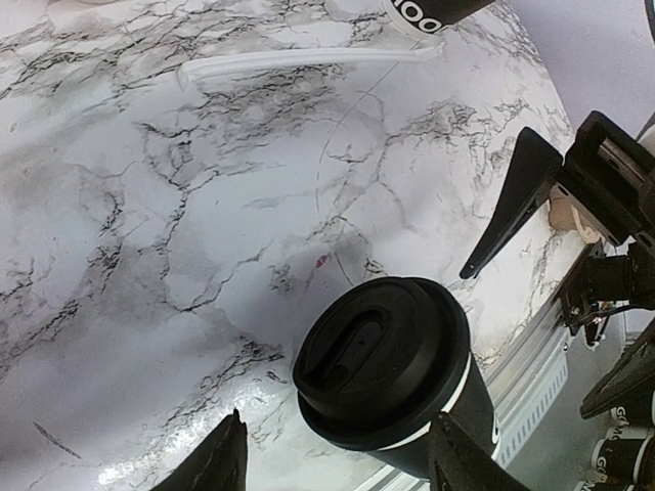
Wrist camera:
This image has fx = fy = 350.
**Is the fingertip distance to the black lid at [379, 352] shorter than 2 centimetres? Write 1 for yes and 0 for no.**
0

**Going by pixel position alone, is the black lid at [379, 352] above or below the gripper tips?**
above

